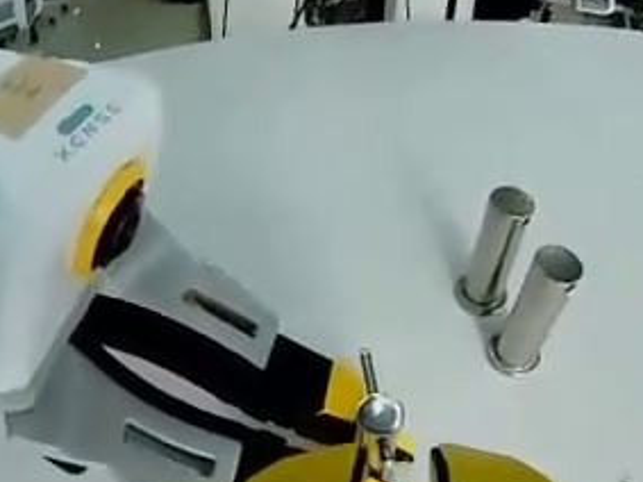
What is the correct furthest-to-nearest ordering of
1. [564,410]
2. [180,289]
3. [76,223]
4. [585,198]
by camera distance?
[585,198] → [564,410] → [180,289] → [76,223]

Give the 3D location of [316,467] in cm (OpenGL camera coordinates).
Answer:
(-0.2, -4.9, -9.8)

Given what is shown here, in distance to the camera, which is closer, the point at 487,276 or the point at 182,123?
the point at 487,276

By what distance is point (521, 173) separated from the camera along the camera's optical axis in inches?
12.06

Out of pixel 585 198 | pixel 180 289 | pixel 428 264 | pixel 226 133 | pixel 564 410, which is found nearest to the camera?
pixel 180 289

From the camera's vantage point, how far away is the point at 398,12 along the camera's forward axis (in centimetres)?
194.4

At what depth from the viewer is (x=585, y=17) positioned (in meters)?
2.00

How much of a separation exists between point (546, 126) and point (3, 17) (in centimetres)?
257.3

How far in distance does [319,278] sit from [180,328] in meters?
0.11

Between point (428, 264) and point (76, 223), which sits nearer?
point (76, 223)

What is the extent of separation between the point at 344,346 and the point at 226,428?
3.61 inches

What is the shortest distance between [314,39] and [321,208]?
0.27 m

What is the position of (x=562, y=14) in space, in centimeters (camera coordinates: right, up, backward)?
(119.3, 115.4, -202.4)

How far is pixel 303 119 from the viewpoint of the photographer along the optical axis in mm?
353

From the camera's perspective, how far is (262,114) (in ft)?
1.18

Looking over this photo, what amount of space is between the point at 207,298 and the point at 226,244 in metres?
0.11

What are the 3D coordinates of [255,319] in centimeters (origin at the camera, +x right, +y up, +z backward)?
(-2.2, -2.6, -15.7)

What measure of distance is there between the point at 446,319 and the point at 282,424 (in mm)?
106

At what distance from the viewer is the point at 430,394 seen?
0.639ft

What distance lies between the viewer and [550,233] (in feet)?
0.87

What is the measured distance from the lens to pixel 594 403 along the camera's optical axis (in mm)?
185

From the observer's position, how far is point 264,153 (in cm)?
32.1

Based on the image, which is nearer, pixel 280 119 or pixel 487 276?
pixel 487 276
